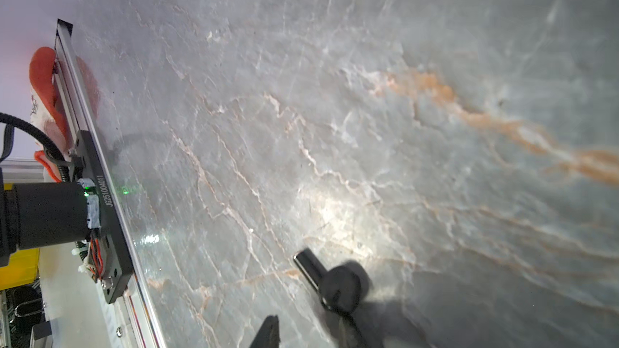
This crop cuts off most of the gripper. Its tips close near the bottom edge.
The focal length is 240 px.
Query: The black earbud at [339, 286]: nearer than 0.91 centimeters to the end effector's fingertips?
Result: no
